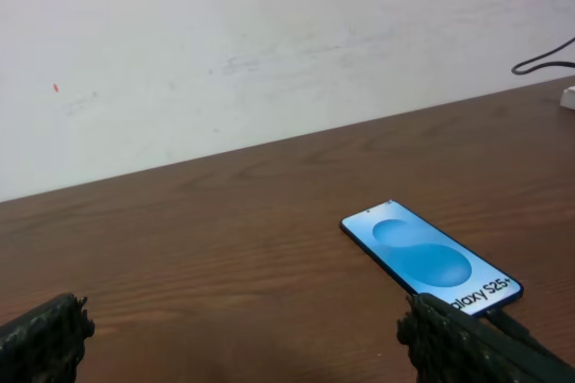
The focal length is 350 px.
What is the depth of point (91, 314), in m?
0.34
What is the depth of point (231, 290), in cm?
33.0
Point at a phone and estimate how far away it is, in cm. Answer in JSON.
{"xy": [428, 262], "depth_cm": 31.1}
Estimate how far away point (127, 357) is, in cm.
28.5
